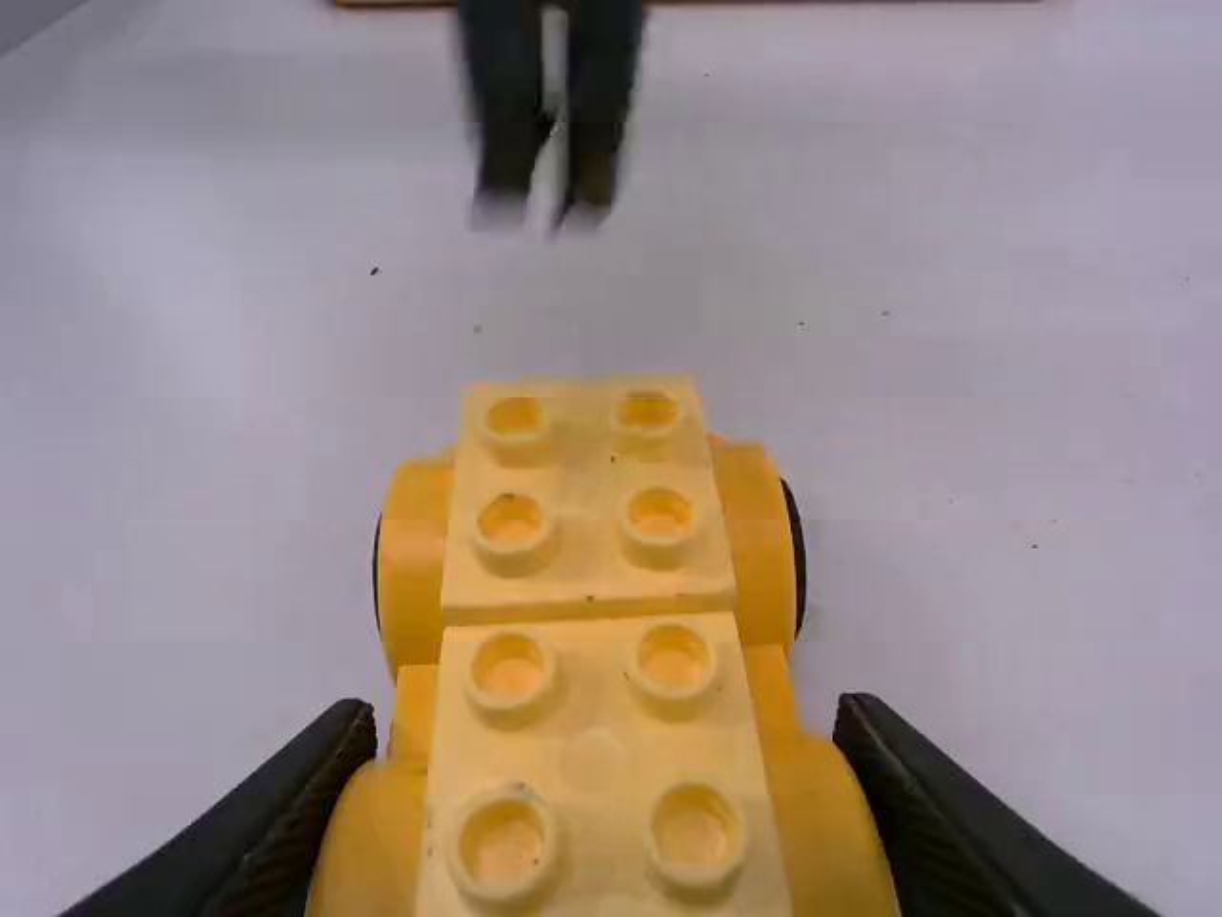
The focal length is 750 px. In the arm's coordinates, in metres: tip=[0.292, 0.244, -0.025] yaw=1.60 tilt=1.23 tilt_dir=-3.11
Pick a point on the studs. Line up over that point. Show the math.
Studs: at (659, 522)
Going straight down, the gripper lands at: (618, 742)
Gap right in the picture ≈ 0.004 m
Gap up in the picture ≈ 0.014 m
Picture right, in the arm's axes = (cos(yaw), sin(yaw)) = (cos(1.60), sin(1.60)) = (-0.029, 1.000)
Picture up, in the arm's axes = (-sin(yaw), cos(yaw)) = (-1.000, -0.029)
Move = gap right × picture right + gap up × picture up = 0.004 × (-0.029, 1.000) + 0.014 × (-1.000, -0.029) = (-0.014, 0.004) m
Target = tip + move = (0.292, 0.244) + (-0.014, 0.004) = (0.278, 0.248) m
Length of the move = √((-0.014)² + 0.004²) = 0.015 m
Lined up already (within 0.02 m)? 0.015 < 0.02, so yes
